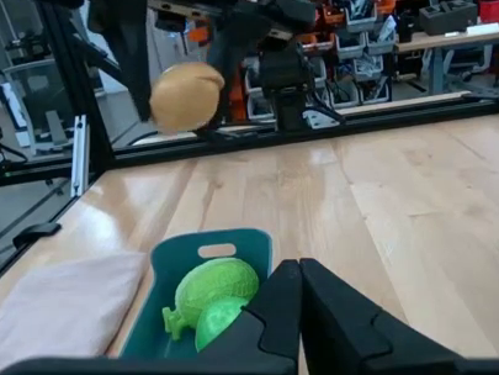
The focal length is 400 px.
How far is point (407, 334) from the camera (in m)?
0.064
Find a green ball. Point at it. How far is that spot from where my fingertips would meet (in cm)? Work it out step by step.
Where the fingertips would meet: pixel (297, 275), depth ≈ 10.9 cm
Green ball: pixel (222, 311), depth ≈ 27.7 cm
Ahead = object depth − fingertip depth = 27.7 − 10.9 = 16.8 cm
Right of the fingertips ≈ -3.6 cm
Down from the fingertips ≈ 5.3 cm
Total distance = √(ahead² + right² + down²) = √(16.8² + (-3.6)² + 5.3²) = 18.0 cm
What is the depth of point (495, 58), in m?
3.335
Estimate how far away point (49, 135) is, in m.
3.177
